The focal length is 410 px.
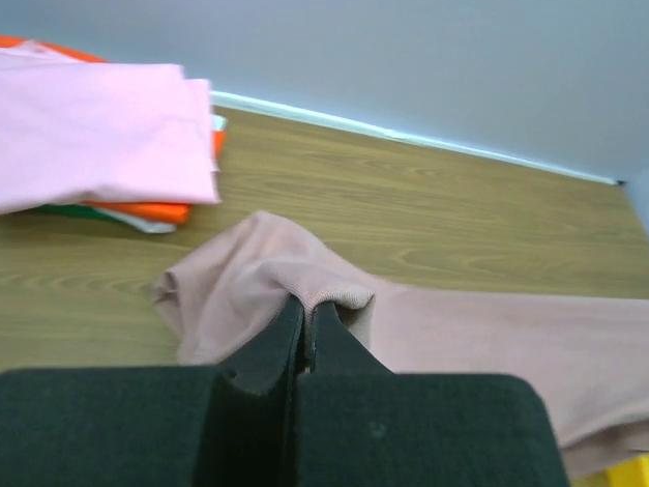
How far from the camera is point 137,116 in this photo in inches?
17.91

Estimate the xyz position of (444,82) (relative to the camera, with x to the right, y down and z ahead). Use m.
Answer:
(0.191, -0.256, 0.642)

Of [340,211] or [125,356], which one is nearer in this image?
[125,356]

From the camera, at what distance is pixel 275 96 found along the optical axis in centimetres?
65.3

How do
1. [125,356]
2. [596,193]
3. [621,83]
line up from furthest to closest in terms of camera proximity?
[596,193]
[621,83]
[125,356]

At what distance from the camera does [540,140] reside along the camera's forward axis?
29.67 inches

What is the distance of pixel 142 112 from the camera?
0.461 metres

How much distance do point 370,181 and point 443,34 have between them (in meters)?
0.232

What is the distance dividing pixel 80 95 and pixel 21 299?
8.84 inches

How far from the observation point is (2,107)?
40.9cm

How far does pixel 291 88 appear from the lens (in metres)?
0.641

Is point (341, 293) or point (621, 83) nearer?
point (341, 293)

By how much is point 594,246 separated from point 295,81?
59.4 cm

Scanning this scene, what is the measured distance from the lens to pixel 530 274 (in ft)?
2.061

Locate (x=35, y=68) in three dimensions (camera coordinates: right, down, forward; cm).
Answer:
(-31.7, -19.2, 44.5)

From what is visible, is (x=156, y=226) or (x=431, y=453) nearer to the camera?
(x=431, y=453)

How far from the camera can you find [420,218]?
0.622 m

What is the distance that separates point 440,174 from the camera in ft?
2.264

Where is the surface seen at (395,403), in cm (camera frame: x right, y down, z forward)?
(0.6, 1.2, 3.1)

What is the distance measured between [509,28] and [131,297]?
1.997 feet

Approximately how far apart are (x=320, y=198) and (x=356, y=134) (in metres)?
0.165

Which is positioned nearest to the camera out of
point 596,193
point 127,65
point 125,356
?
point 125,356

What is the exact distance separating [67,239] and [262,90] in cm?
36.0
